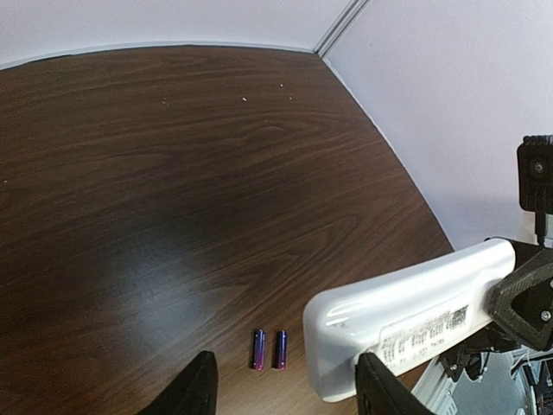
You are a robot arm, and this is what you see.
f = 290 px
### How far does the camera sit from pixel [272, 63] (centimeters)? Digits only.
55.9

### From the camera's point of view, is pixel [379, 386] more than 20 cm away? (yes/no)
No.

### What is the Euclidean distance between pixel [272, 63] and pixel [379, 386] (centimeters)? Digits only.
61.7

